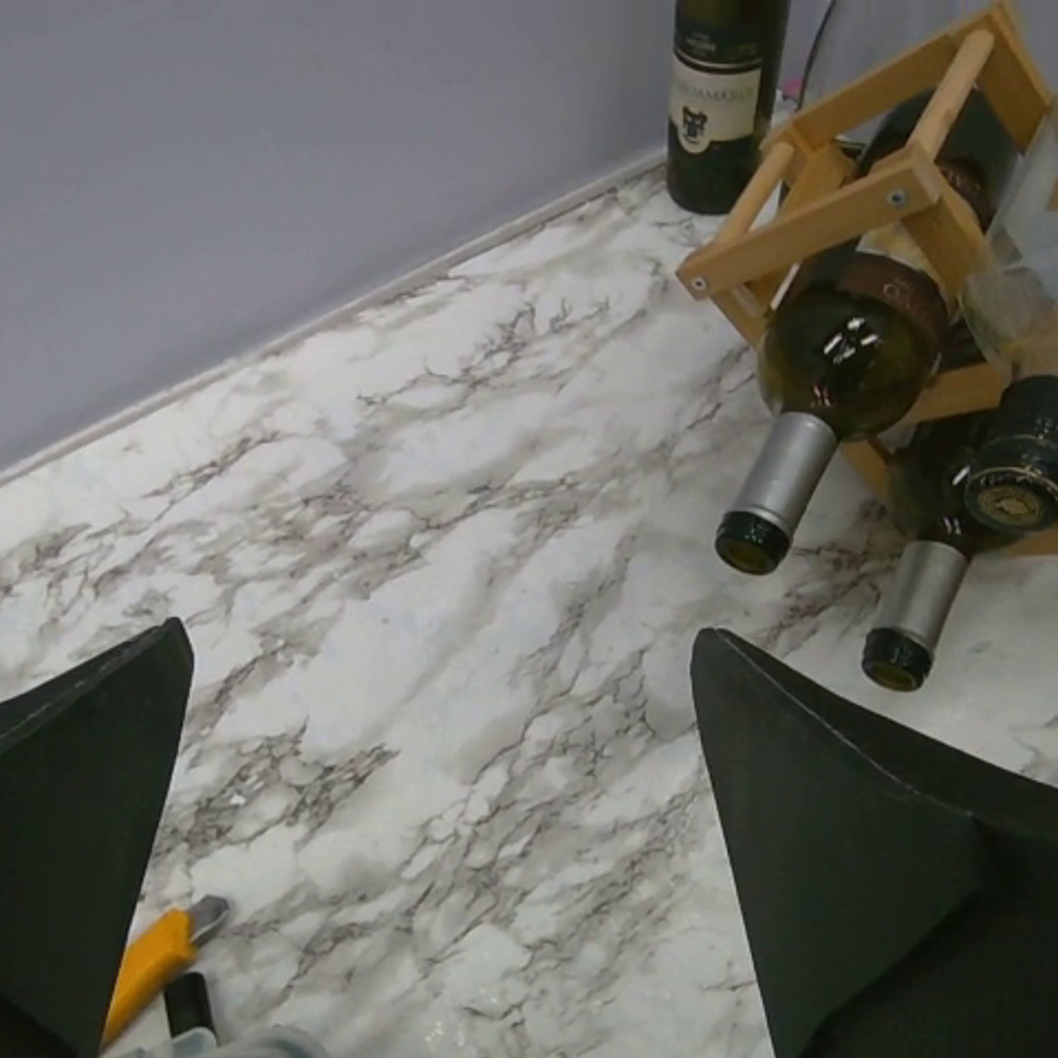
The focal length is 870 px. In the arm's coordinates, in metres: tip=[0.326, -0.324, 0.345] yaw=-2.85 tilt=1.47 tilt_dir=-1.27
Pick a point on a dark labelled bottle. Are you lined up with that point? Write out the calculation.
Dark labelled bottle: pixel (929, 468)
Going straight down, the gripper lands at: (534, 951)
Gap right in the picture ~ 0.207 m
Gap up in the picture ~ 0.198 m
Picture right, in the arm's axes = (cos(yaw), sin(yaw)) = (cos(-2.85), sin(-2.85)) = (-0.958, -0.287)
Picture up, in the arm's axes = (-sin(yaw), cos(yaw)) = (0.287, -0.958)
Move = gap right * picture right + gap up * picture up = 0.207 * (-0.958, -0.287) + 0.198 * (0.287, -0.958) = (-0.141, -0.249) m
Goal = tip + move = (0.326, -0.324) + (-0.141, -0.249) = (0.185, -0.573) m
Distance to move = sqrt((-0.141)**2 + (-0.249)**2) = 0.286 m
Lined up (within 0.02 m)? 0.286 >= 0.02, so no
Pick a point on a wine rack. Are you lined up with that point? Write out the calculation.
Wine rack: pixel (739, 274)
Going straight down, the gripper lands at: (534, 951)
Gap right in the picture ~ 0.116 m
Gap up in the picture ~ 0.266 m
Picture right, in the arm's axes = (cos(yaw), sin(yaw)) = (cos(-2.85), sin(-2.85)) = (-0.958, -0.287)
Picture up, in the arm's axes = (-sin(yaw), cos(yaw)) = (0.287, -0.958)
Move = gap right * picture right + gap up * picture up = 0.116 * (-0.958, -0.287) + 0.266 * (0.287, -0.958) = (-0.035, -0.288) m
Goal = tip + move = (0.326, -0.324) + (-0.035, -0.288) = (0.291, -0.612) m
Distance to move = sqrt((-0.035)**2 + (-0.288)**2) = 0.290 m
Lined up (within 0.02 m)? 0.290 >= 0.02, so no
